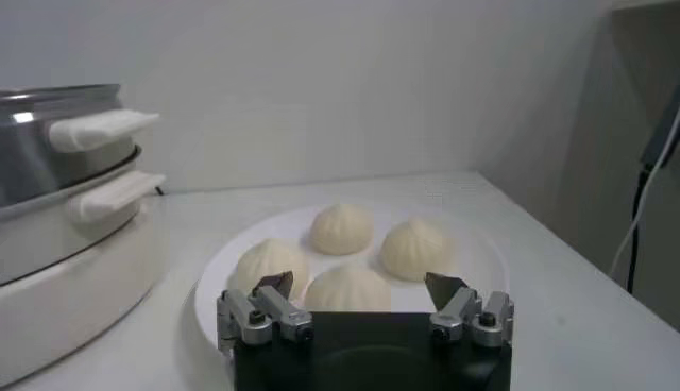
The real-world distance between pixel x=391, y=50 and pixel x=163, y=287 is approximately 50.4 centimeters.
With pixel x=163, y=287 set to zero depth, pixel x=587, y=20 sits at 18.6 centimeters.
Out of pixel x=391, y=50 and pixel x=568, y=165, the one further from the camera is pixel x=568, y=165.
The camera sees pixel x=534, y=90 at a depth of 63.4 centimeters.
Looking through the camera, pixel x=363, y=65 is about 61.0 centimeters away.
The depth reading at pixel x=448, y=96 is 63.4 centimeters.
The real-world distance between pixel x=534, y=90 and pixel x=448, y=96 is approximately 15.9 centimeters.
